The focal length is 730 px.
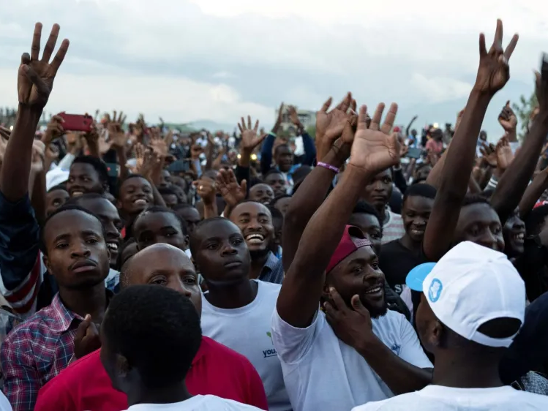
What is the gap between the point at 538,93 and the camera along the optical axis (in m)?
4.11

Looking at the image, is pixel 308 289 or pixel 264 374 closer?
pixel 308 289

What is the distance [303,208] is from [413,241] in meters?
1.88

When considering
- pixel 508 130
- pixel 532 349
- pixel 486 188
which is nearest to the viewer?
pixel 532 349

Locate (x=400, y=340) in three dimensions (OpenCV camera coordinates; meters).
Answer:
(0.52, 0.55, 2.96)

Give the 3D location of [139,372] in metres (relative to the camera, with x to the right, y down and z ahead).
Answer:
(-0.38, 0.47, 2.07)

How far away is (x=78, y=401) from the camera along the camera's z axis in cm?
250

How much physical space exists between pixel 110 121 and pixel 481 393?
7.13m

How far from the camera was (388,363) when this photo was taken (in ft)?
8.67

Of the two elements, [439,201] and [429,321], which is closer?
[429,321]

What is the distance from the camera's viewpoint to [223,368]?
106 inches

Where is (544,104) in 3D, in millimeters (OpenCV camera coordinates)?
(1536, -575, 4083)

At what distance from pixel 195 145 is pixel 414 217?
6.58 metres

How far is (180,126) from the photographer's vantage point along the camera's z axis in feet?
172

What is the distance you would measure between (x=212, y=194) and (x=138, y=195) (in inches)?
25.2

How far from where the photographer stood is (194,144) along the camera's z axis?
11739 millimetres

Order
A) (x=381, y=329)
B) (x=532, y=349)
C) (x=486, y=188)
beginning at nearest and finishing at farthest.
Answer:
(x=532, y=349) → (x=381, y=329) → (x=486, y=188)

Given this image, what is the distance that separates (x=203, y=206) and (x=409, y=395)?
650 centimetres

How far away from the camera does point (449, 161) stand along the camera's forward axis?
3.42 meters

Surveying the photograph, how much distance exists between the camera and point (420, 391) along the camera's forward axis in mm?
2003

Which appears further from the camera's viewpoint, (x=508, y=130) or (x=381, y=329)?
(x=508, y=130)

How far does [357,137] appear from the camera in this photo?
281 cm

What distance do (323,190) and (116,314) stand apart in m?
1.32
